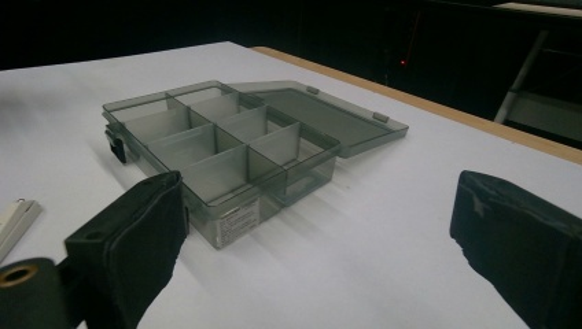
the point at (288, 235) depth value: 223 millimetres
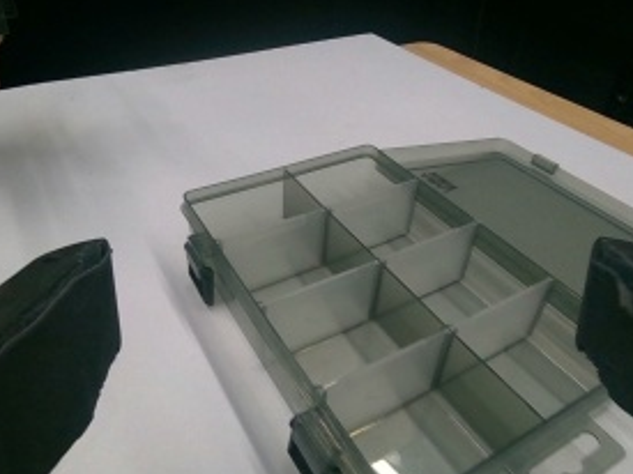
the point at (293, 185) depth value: 296 millimetres
